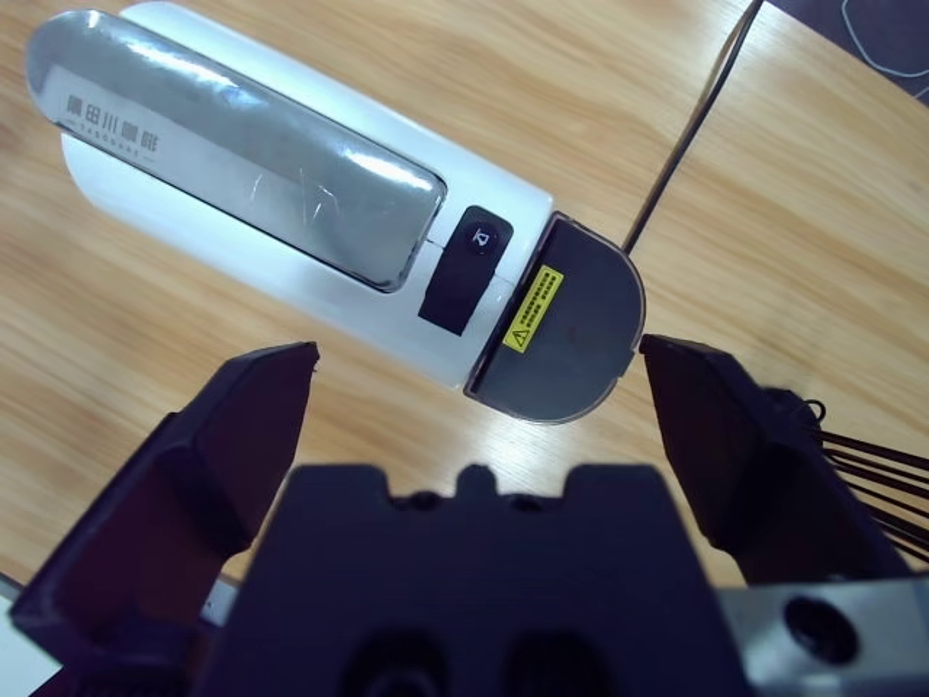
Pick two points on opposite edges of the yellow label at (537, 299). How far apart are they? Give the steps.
Physical size ≈ 4.5 cm
Endpoints: (512, 348), (553, 269)
Apparent size = √((553 - 512)² + (348 - 269)²) = 89 px
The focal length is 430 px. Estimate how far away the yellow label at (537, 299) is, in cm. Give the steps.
Depth = focal length × physical size / apparent size = 430 × 4.5 / 89 = 21.7 cm
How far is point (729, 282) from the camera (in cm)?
38.9
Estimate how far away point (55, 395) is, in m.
0.38
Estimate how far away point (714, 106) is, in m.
0.38
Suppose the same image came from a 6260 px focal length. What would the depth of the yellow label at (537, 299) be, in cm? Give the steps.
Depth = focal length × physical size / apparent size = 6260 × 4.5 / 89 = 316.5 cm
